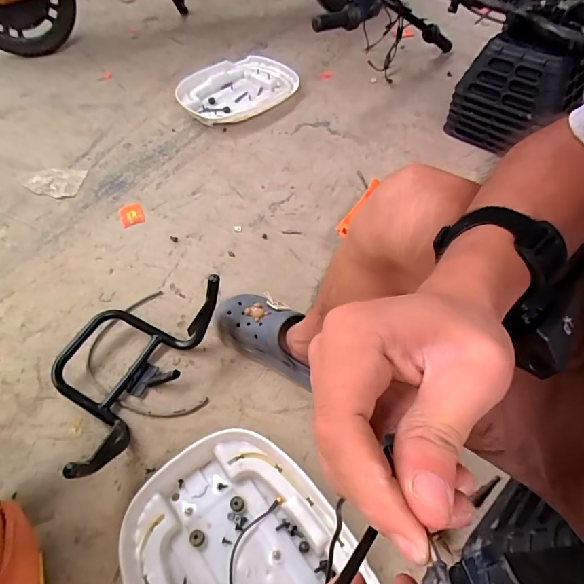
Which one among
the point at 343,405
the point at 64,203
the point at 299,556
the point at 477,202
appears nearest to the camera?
the point at 343,405

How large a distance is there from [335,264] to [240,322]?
295mm

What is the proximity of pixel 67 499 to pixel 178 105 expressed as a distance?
1048mm

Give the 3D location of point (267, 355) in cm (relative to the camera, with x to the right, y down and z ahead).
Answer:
(-4.2, 11.0, 70.0)

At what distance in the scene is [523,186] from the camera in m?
0.25

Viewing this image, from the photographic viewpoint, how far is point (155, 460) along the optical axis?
2.099ft

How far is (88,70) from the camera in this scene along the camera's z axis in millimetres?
1351

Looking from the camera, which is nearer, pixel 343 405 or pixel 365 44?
pixel 343 405

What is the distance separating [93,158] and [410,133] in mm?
874

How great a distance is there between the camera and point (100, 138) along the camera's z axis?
3.760 feet

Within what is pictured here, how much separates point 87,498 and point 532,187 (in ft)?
2.28

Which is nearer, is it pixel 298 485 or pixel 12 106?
pixel 298 485

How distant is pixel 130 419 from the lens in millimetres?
674

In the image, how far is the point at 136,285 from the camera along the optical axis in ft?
2.77

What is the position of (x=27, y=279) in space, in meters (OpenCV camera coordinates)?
(-0.562, -0.027, 0.855)

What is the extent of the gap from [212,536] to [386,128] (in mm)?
1077

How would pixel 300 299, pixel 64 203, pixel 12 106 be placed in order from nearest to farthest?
pixel 300 299, pixel 64 203, pixel 12 106

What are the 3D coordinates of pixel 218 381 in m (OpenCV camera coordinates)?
(-0.130, 0.159, 0.712)

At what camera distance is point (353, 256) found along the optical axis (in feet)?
1.38

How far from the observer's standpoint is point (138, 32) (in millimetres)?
1508

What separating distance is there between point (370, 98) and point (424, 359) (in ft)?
4.11

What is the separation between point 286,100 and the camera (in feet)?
3.94

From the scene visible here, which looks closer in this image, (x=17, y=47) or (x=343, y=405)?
(x=343, y=405)
